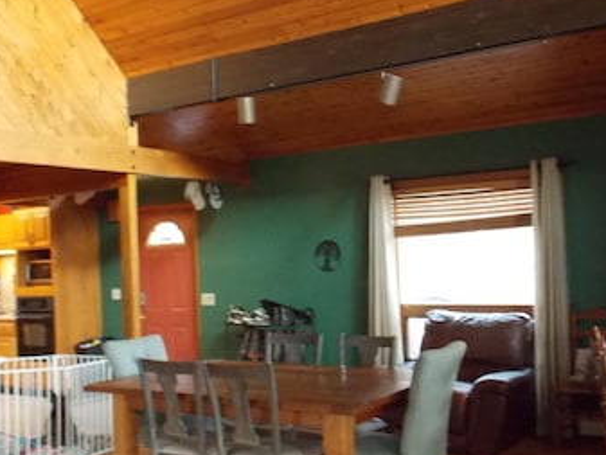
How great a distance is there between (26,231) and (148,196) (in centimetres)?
160

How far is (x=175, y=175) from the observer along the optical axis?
608 centimetres

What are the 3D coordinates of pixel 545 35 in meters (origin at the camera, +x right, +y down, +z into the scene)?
(1.35, -1.07, 3.83)

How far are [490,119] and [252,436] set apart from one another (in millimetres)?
3394

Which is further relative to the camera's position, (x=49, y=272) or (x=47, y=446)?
(x=49, y=272)

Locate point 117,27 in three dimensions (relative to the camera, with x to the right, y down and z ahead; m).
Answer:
(-1.40, -1.51, 5.39)

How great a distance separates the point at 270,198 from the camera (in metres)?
6.87

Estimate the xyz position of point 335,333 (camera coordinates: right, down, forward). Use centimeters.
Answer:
(31, 99, 642)

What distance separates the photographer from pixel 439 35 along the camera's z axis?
4198mm

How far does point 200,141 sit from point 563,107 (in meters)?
3.27

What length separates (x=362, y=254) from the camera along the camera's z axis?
630 centimetres

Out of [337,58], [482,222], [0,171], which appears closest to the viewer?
[337,58]

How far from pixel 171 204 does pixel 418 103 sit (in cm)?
315

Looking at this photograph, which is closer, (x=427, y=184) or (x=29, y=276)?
(x=427, y=184)

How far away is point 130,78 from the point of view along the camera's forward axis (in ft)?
18.8

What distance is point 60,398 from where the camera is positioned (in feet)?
16.8

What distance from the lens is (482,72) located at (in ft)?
16.2

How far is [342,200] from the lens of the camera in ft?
21.1

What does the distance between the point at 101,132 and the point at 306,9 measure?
196cm

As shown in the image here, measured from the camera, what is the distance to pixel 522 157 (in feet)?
18.2

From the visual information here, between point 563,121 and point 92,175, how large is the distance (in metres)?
3.88

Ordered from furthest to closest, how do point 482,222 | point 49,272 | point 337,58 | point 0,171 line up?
point 49,272, point 0,171, point 482,222, point 337,58

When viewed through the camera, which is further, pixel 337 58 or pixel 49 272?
pixel 49 272
